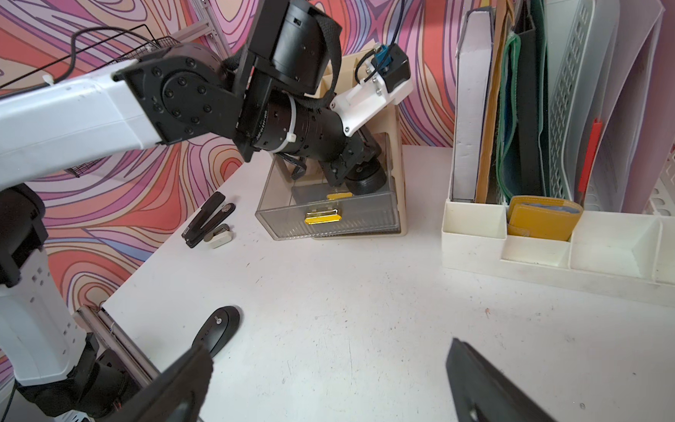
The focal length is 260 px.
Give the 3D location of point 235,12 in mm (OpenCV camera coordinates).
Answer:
(-292, -529, 724)

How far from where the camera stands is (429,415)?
33.4 cm

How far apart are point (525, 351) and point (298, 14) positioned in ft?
1.51

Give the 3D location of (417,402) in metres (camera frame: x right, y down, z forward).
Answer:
(0.107, 0.238, 0.345)

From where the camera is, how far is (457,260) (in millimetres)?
441

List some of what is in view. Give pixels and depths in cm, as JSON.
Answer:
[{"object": "gold handle", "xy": [322, 217], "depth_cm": 33.5}, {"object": "small grey-beige staple remover", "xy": [217, 236], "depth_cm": 64.8}]

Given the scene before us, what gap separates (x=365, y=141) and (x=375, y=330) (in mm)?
283

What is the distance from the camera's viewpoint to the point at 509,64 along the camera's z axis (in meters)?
0.30

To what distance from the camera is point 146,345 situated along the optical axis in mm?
513

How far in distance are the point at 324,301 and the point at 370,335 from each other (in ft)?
0.34

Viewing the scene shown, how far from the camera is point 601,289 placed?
37.1 centimetres

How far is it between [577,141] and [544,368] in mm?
287

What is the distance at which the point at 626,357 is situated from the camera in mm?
325

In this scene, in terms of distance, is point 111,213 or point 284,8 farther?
point 111,213

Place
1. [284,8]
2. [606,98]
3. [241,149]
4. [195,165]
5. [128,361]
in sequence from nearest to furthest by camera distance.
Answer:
[284,8]
[241,149]
[606,98]
[128,361]
[195,165]

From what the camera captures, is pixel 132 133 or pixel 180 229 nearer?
pixel 132 133

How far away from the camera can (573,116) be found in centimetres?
38.4

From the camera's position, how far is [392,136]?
37.4 cm
